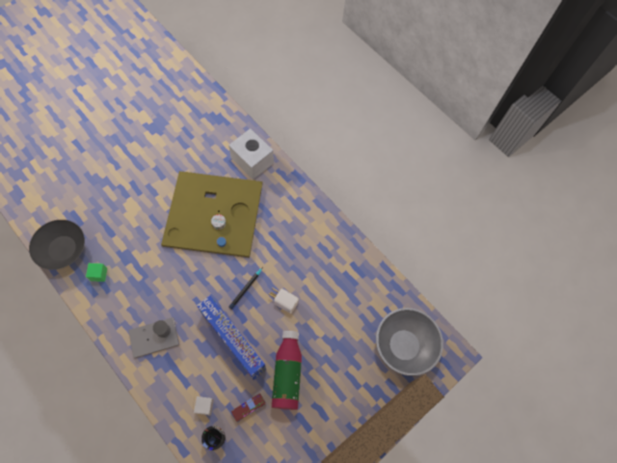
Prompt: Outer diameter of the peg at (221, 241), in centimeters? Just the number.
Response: 1.8

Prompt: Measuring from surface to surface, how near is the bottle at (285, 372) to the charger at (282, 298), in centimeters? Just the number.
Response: 4.0

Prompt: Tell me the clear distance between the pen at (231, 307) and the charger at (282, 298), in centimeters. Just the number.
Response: 4.1

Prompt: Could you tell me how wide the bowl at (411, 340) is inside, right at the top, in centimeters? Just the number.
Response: 11.8

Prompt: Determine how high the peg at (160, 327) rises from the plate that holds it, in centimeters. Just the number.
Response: 2.9

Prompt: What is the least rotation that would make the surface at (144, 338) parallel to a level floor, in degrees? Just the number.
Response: 1

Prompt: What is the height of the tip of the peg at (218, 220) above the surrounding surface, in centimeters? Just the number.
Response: 1.4

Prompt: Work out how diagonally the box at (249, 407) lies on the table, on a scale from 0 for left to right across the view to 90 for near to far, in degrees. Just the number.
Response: 31

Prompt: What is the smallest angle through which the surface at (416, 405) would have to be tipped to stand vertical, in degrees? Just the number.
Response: 90

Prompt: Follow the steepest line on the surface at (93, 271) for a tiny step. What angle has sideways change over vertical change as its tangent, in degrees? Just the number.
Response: 89

